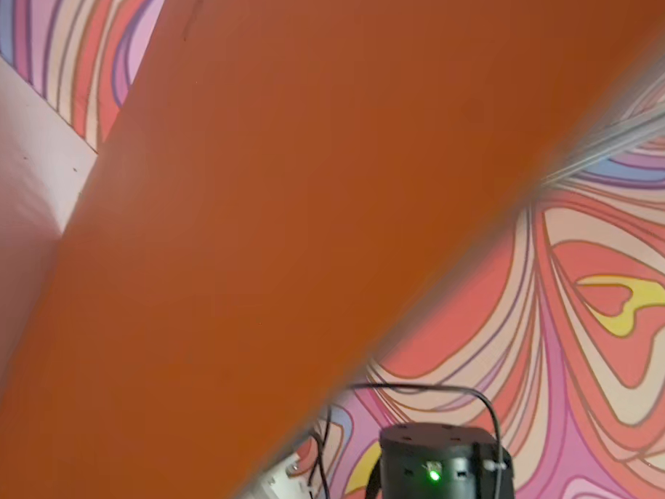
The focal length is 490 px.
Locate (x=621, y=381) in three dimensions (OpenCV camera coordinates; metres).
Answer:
(0.381, 0.174, 0.734)

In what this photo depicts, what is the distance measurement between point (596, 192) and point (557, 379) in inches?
11.38

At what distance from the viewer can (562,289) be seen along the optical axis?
0.805 m

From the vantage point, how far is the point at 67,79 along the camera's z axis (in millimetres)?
443

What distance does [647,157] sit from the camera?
0.869 meters

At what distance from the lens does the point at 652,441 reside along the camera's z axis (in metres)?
0.698

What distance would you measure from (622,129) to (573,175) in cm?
8.8

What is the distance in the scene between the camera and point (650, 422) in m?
0.707

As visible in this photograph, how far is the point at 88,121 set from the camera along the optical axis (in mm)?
485

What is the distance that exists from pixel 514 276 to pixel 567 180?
0.175 m

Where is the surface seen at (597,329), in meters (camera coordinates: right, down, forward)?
(0.366, 0.112, 0.770)

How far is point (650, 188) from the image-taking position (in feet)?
2.776

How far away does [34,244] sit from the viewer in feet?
1.005
